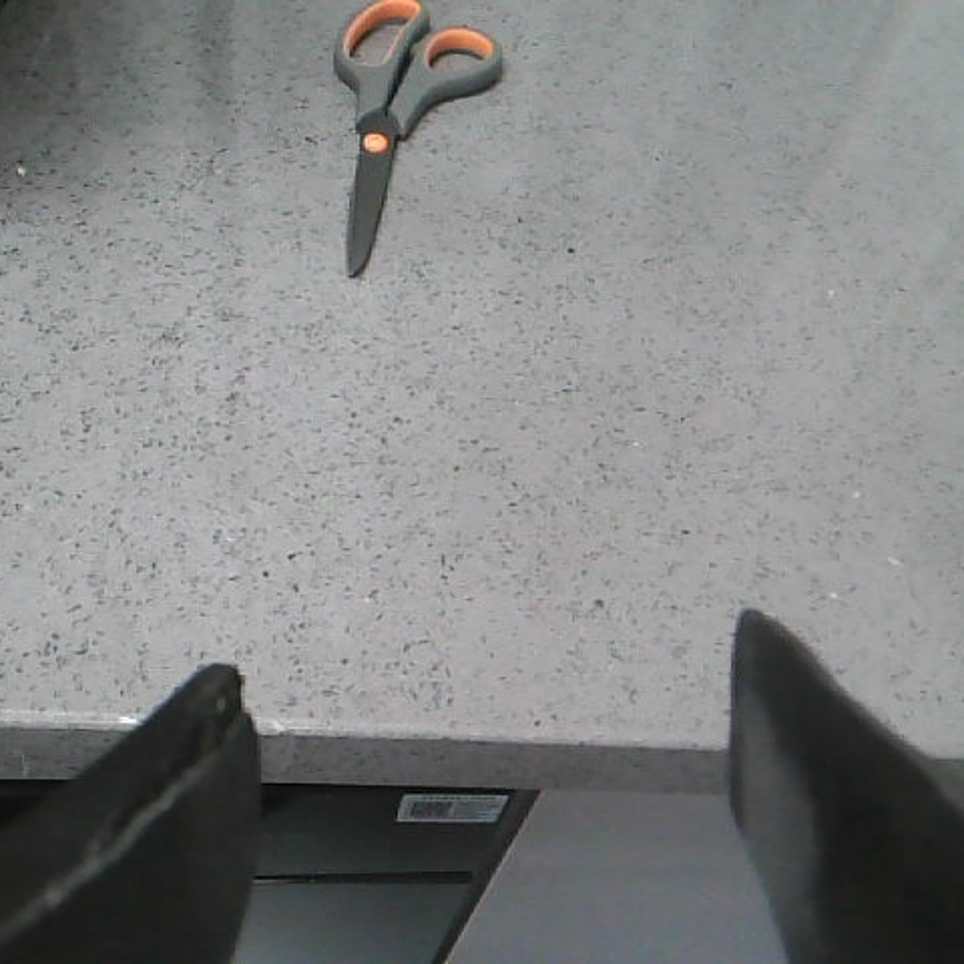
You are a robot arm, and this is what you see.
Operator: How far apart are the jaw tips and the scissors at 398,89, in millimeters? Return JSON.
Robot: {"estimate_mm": 405}
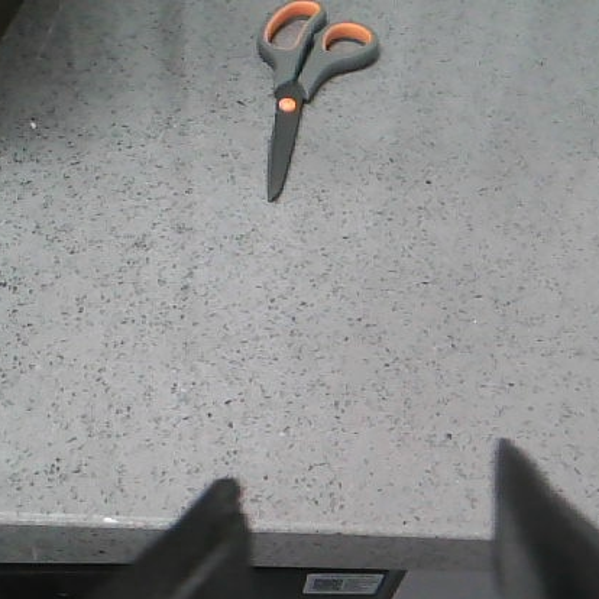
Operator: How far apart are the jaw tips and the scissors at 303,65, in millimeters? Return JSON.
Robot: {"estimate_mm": 405}
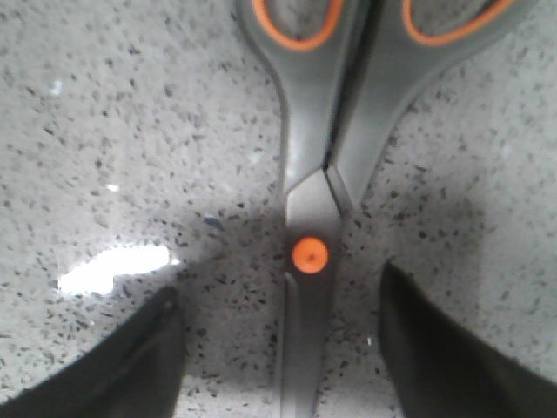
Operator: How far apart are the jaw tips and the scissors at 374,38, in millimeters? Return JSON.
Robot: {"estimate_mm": 76}
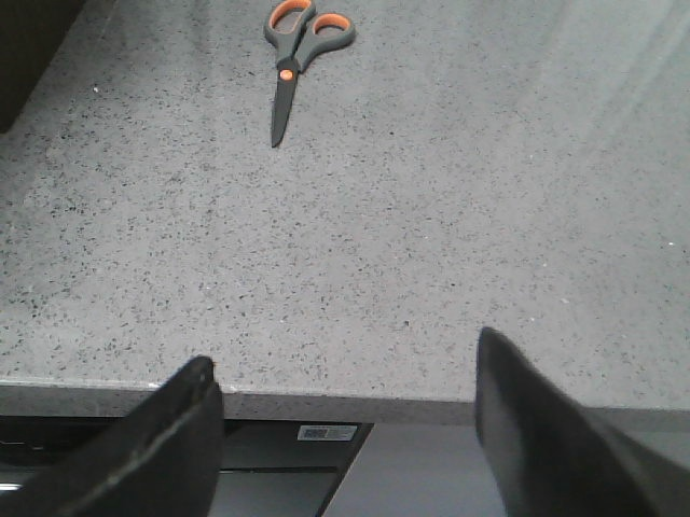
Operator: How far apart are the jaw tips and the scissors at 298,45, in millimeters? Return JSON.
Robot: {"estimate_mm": 406}
